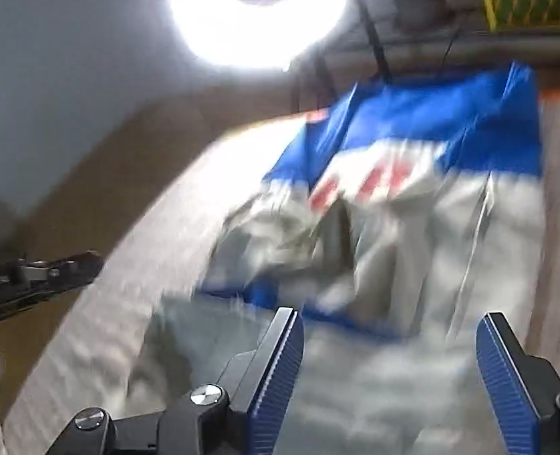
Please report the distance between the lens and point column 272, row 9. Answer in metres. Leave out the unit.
0.612
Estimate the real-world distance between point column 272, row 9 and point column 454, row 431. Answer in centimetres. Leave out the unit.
64.8
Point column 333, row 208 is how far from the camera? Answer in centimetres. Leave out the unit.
29.9
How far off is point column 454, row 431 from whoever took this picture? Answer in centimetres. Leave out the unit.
15.7
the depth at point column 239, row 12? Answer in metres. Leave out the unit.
0.606
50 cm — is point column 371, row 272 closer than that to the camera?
yes
